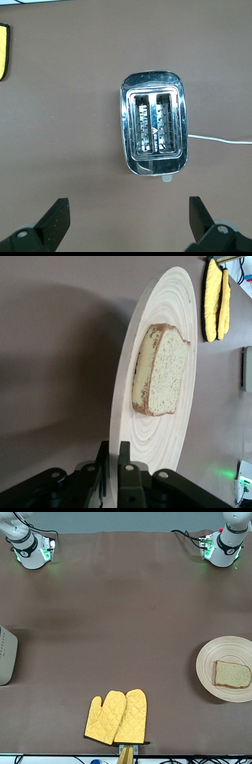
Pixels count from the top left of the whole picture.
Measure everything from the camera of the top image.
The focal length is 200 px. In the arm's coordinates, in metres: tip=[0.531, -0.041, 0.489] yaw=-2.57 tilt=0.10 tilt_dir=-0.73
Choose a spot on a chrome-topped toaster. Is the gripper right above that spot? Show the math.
Chrome-topped toaster: at (154, 123)
Spot straight below the gripper: (141, 147)
Offset right in the image ≈ 0.033 m
Offset up in the image ≈ 0.059 m
Image right, in the arm's axes = (cos(yaw), sin(yaw)) = (cos(-2.57), sin(-2.57)) = (-0.841, -0.541)
Image up, in the arm's axes = (-sin(yaw), cos(yaw)) = (0.541, -0.841)
Move = offset right × image right + offset up × image up = 0.033 × (-0.841, -0.541) + 0.059 × (0.541, -0.841) = (0.004, -0.067) m
Goal = tip + move = (0.531, -0.041) + (0.004, -0.067) = (0.535, -0.108) m
Length of the move = √(0.004² + (-0.067)²) = 0.067 m
Lined up (within 0.02 m)? 0.067 ≥ 0.02, so no
